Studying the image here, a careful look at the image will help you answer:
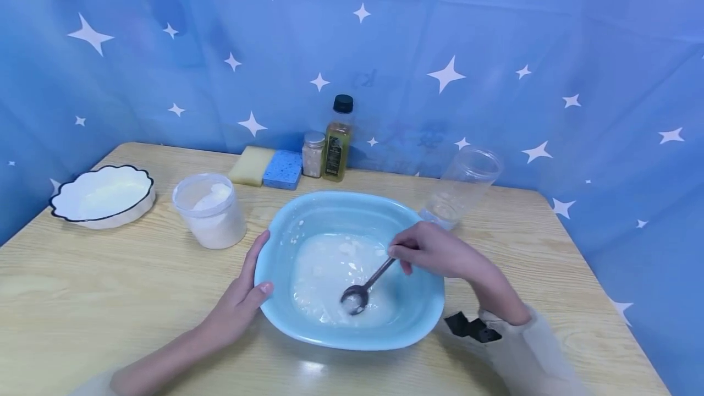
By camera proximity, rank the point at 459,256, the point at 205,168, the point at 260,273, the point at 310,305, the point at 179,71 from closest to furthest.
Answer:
1. the point at 459,256
2. the point at 260,273
3. the point at 310,305
4. the point at 179,71
5. the point at 205,168

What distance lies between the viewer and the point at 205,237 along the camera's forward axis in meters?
0.41

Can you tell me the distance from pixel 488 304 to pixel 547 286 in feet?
0.87

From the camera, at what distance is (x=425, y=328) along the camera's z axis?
0.975ft

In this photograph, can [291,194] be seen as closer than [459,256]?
No

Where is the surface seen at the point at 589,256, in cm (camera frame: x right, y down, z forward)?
(52.6, 14.1, 55.8)

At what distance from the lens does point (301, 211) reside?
0.41 m

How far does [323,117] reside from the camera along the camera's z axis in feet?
1.64

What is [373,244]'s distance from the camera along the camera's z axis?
0.46 m

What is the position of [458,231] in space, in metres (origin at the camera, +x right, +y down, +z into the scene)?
(0.228, 0.075, 0.521)

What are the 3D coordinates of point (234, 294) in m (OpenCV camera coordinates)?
(-0.133, 0.129, 0.314)

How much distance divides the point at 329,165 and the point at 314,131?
8.2cm

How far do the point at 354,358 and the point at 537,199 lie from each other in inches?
22.36

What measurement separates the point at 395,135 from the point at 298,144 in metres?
0.20

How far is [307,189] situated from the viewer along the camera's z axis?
1.795 ft

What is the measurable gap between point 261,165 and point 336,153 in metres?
0.17

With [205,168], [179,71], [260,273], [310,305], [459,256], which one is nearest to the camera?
[459,256]

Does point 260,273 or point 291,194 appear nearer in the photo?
point 260,273

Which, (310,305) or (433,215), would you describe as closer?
(310,305)

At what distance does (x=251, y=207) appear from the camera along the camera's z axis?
1.638 ft

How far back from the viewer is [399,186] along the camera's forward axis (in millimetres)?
589

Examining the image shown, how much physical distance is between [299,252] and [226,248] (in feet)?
0.40

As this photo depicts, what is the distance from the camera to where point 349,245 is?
457 millimetres
